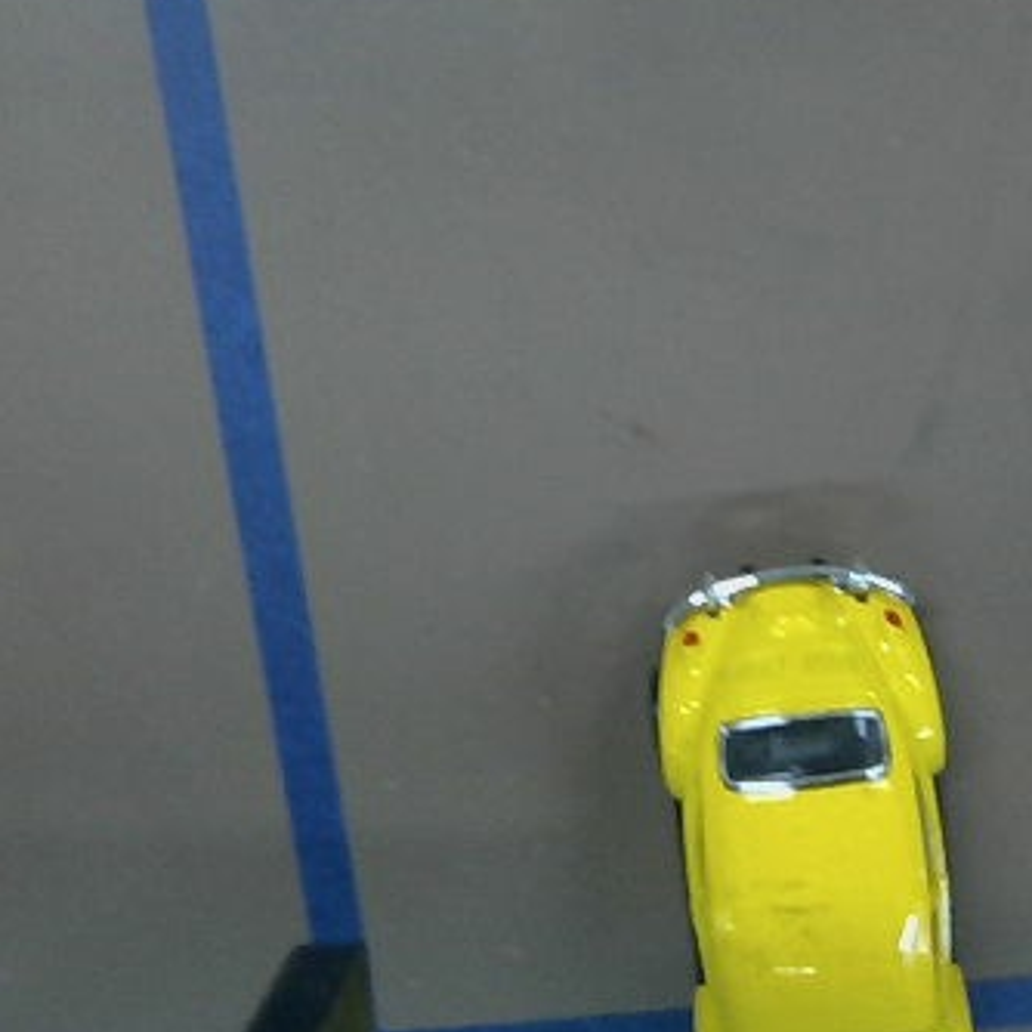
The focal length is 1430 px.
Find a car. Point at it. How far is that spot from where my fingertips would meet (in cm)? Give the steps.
Where the fingertips would meet: pixel (801, 975), depth: about 16.0 cm
Car: pixel (792, 693), depth: about 22.4 cm
Forward = object depth - fingertip depth = 22.4 - 16.0 = 6.4 cm
Right of the fingertips: about 0.3 cm
Down from the fingertips: about -2.0 cm
Distance = sqrt(forward^2 + right^2 + down^2) = sqrt(6.4^2 + 0.3^2 + (-2.0)^2) = 6.7 cm
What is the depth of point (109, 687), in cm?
25.6
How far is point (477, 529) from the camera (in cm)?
24.8
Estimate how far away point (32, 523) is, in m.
0.25
